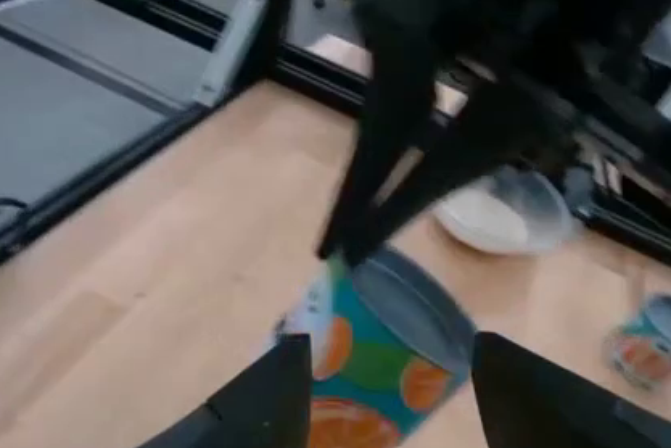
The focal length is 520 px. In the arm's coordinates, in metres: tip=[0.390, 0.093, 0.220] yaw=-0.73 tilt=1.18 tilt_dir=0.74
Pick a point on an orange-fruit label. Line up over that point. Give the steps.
Orange-fruit label: at (377, 361)
Going straight down, the gripper lands: below the image
Offset right in the image ≈ 0.007 m
Offset up in the image ≈ 0.027 m
Image right, in the arm's axes = (cos(yaw), sin(yaw)) = (cos(-0.73), sin(-0.73)) = (0.745, -0.667)
Image up, in the arm's axes = (-sin(yaw), cos(yaw)) = (0.667, 0.745)
Move = offset right × image right + offset up × image up = 0.007 × (0.745, -0.667) + 0.027 × (0.667, 0.745) = (0.023, 0.015) m
Target = tip + move = (0.390, 0.093) + (0.023, 0.015) = (0.413, 0.108) m
Length of the move = √(0.023² + 0.015²) = 0.027 m
Lined up before the move (within 0.02 m)? 0.027 ≥ 0.02, so no
